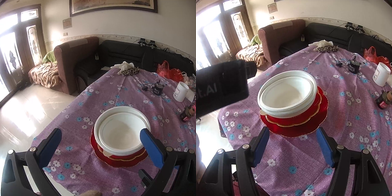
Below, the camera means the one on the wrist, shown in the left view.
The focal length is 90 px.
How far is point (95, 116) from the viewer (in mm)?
381

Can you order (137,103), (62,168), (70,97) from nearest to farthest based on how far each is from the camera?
(62,168) → (137,103) → (70,97)

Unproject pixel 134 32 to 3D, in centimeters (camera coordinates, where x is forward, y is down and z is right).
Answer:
(128.6, -119.0, 63.9)

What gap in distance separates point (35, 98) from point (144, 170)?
2140mm

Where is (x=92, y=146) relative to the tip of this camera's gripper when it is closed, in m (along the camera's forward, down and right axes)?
(0.114, 0.101, -0.020)

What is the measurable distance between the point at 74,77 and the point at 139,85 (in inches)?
48.44

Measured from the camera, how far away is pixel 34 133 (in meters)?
1.103

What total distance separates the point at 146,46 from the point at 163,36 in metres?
0.438

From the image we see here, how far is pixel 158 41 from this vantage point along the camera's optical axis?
3.713ft

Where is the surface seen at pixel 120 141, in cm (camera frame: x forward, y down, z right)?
(23.8, 12.4, 6.5)

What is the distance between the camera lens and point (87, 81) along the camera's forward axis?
1.435 metres

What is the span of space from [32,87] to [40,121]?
1.281 m

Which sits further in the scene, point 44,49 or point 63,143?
point 44,49

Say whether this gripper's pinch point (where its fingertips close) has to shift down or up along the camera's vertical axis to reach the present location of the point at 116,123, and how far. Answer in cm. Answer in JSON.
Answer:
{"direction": "down", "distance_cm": 3.6}

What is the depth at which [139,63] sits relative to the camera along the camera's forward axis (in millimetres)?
1338

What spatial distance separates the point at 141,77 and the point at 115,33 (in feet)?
4.572

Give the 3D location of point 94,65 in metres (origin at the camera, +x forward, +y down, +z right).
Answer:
(1.446, -0.526, -0.065)

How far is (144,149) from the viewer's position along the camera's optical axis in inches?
7.73

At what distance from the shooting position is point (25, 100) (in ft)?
5.463

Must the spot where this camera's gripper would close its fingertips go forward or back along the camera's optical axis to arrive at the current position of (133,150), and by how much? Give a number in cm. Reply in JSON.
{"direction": "forward", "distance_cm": 3.9}

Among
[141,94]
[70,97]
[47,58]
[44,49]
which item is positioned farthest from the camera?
[44,49]

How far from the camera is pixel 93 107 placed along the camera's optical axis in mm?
415

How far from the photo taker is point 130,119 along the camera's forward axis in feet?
0.859

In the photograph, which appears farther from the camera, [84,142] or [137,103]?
[137,103]

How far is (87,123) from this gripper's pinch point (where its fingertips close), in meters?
0.238

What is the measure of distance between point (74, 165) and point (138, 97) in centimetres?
42.6
